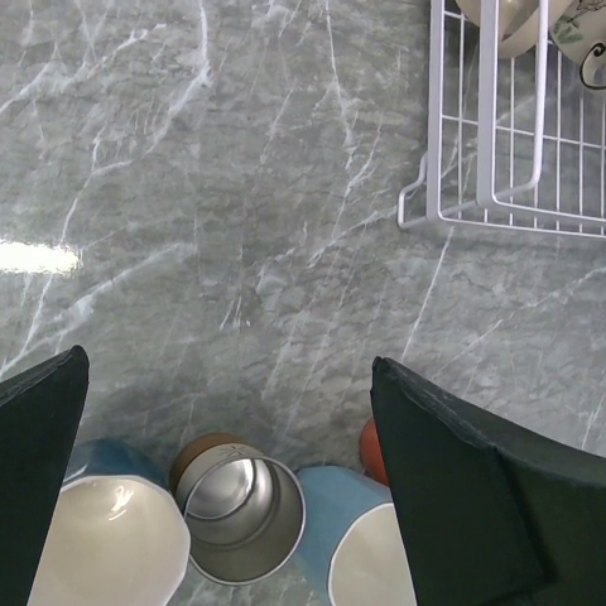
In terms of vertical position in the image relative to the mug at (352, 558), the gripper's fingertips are further up.
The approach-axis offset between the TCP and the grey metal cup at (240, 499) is 4 centimetres.
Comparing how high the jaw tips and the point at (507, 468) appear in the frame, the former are higher.
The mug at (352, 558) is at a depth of 29 centimetres.
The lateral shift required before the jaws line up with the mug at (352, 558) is 7 centimetres right.
